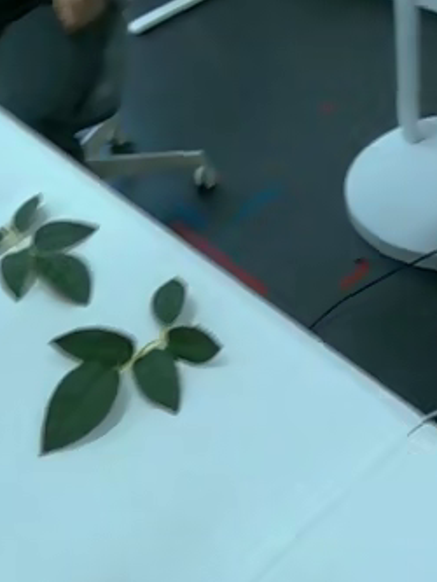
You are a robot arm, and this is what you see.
Judging by eye, the spot at pixel (362, 208) is 160.4 centimeters from the camera.
Of the spot at pixel (65, 200) and the spot at pixel (268, 411), the more remote from the camera is the spot at pixel (65, 200).
Looking through the camera, the spot at pixel (170, 514) is about 41.8 centimeters away.
Measured in 3D, the distance from the spot at pixel (362, 208) to the spot at pixel (149, 74) is 110.0 centimeters.
Between the spot at pixel (149, 74) and the spot at pixel (308, 448), the nearer to the camera turns out to be the spot at pixel (308, 448).
Looking through the camera, the spot at pixel (408, 528) is about 37.8 centimeters away.
